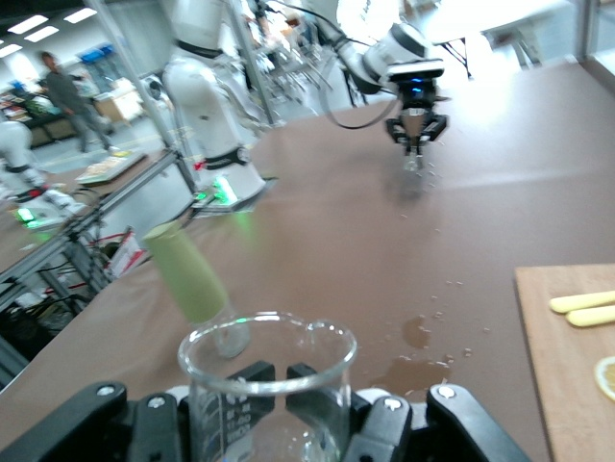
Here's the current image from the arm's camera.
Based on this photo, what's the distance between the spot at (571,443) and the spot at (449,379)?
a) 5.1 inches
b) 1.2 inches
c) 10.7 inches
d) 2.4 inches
a) 5.1 inches
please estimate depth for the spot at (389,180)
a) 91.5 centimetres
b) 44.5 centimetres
a) 91.5 centimetres
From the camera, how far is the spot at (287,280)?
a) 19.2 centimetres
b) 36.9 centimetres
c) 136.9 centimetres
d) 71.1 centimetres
d) 71.1 centimetres
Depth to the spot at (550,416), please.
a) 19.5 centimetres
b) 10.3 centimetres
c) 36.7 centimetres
c) 36.7 centimetres
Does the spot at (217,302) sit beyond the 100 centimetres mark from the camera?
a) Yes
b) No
b) No
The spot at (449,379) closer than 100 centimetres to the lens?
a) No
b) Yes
b) Yes
